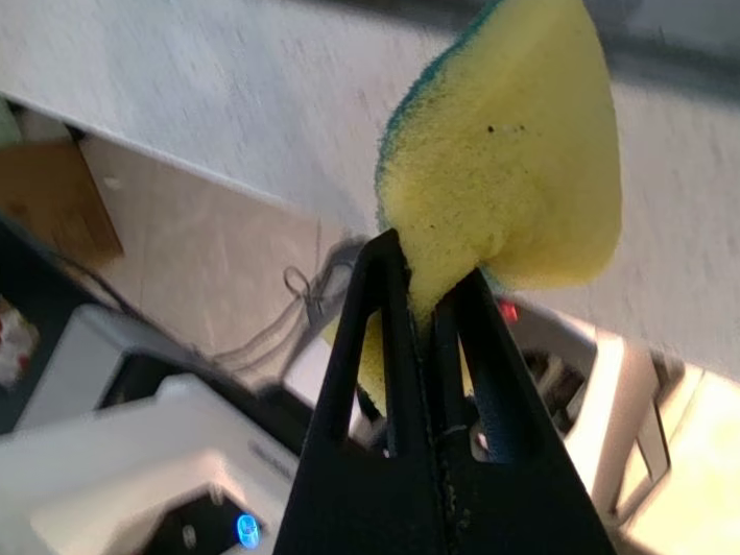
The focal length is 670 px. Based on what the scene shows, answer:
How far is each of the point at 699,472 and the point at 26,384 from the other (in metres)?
1.07

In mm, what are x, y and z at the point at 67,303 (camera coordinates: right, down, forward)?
(-217, 18, 476)

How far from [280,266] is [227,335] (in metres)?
0.23

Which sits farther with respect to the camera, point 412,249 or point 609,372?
point 609,372

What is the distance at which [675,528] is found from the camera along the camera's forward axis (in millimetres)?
1165

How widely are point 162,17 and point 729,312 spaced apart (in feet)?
1.01

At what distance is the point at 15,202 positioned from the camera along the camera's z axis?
1455 millimetres

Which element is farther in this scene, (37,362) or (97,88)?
(37,362)

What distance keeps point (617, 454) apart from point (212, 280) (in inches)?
36.68

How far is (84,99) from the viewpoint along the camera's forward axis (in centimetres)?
40.2

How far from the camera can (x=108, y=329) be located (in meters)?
0.46

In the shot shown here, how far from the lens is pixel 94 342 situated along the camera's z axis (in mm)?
458

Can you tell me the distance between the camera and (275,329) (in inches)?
57.03

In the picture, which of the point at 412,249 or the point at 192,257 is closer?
the point at 412,249

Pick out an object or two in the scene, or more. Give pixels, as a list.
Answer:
- yellow-and-green sponge (504,146)

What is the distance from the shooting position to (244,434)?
1.399 ft

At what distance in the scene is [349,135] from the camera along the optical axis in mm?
322

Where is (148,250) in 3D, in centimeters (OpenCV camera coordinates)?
(-52.9, -6.3, 159.4)
